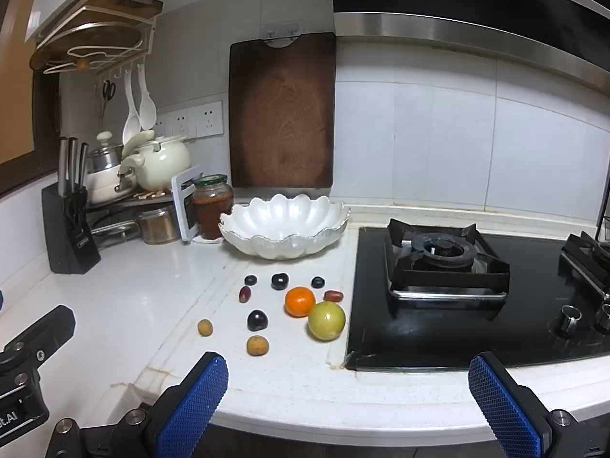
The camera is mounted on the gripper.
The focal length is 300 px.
**If a gripper is opened to exactly fit the yellow-green fruit @ 326,321 and then used on the red-filled jar @ 214,195, would the opening be too wide or too narrow?**
too narrow

**If the yellow-green fruit @ 326,321 were shoved straight toward the red-filled jar @ 214,195, which way would it slide in the camera's view, right or left?**
left

